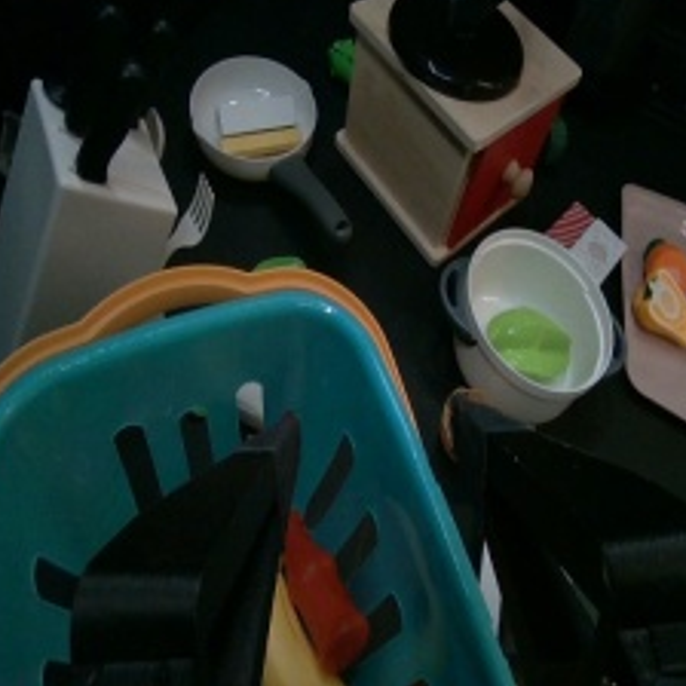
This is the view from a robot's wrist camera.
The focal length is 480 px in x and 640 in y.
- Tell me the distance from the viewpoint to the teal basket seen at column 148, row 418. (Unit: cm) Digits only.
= 24
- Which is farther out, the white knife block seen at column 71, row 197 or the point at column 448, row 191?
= point at column 448, row 191
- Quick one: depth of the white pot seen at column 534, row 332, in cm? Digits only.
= 37
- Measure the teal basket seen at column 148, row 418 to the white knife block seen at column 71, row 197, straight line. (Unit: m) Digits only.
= 0.10
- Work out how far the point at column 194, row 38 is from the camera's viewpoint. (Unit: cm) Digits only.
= 49
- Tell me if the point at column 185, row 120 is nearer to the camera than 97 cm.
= Yep
